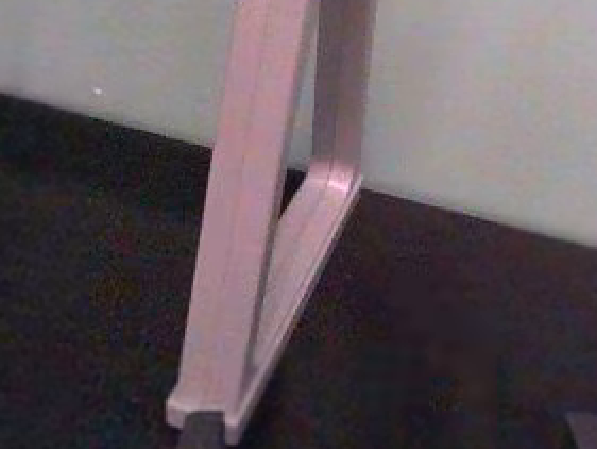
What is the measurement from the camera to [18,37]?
44.5cm

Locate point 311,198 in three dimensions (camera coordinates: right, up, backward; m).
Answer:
(0.006, 0.012, -0.379)

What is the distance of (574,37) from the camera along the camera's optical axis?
35.7 centimetres

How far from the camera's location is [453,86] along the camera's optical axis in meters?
0.386

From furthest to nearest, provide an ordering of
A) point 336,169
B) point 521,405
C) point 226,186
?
point 336,169, point 521,405, point 226,186

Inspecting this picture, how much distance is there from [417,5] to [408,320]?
0.462 feet

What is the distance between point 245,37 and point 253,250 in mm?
64

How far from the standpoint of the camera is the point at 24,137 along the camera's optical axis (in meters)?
0.425

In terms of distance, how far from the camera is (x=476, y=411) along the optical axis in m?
0.307

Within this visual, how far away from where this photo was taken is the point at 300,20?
23.1cm

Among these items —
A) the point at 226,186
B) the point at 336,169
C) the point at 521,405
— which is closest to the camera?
the point at 226,186

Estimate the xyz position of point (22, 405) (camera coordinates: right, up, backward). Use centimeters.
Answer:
(-9.2, -6.0, -29.1)

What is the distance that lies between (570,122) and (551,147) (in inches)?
0.62

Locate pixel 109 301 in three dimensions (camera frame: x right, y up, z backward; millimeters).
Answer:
(-73, -29, -334)

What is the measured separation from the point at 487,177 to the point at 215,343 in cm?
18.7

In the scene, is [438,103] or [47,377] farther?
[438,103]

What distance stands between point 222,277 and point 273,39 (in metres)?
0.077

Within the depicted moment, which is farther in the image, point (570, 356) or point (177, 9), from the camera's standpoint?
point (177, 9)

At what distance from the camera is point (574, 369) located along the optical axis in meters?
0.330

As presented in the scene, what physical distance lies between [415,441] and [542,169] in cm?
16.3

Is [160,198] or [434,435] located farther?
[160,198]

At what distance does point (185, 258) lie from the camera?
14.20 inches

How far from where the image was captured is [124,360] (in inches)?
12.23
